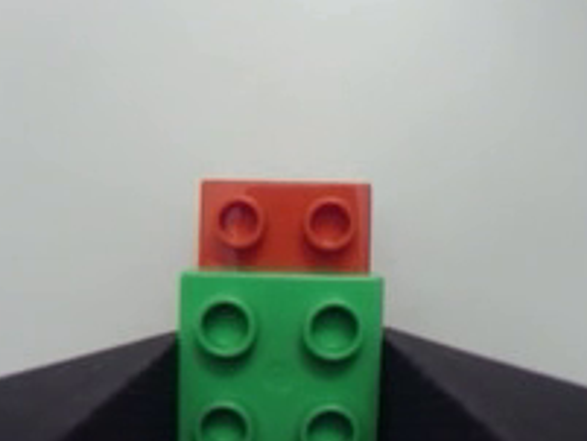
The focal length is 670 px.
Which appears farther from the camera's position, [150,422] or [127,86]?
[127,86]

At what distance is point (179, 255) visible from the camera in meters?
0.147

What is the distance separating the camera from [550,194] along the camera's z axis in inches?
5.76

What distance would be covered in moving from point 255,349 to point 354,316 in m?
0.016

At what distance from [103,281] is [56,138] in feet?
0.117

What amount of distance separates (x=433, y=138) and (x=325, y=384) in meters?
0.068

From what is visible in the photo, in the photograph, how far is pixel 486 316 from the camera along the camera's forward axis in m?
0.145

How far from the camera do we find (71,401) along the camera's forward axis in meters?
0.066

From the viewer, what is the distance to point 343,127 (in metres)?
0.148

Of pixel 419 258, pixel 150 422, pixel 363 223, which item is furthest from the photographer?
pixel 419 258

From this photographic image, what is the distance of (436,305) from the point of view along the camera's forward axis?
0.476ft

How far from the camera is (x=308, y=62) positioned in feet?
0.491

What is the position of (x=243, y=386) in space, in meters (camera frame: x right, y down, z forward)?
(-0.008, 0.027, 0.103)

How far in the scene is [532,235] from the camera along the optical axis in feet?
0.478

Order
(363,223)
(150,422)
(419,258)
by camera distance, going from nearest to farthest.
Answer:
(150,422)
(363,223)
(419,258)

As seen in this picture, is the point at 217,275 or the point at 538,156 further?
the point at 538,156

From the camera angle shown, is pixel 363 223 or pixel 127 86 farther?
pixel 127 86

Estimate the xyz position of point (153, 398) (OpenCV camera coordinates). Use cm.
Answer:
(-1.9, 2.5, 8.8)

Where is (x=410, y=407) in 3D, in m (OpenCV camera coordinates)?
(0.016, 0.025, 0.086)

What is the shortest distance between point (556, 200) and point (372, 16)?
0.061m

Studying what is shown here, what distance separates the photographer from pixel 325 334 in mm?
104

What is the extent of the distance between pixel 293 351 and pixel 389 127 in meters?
0.065
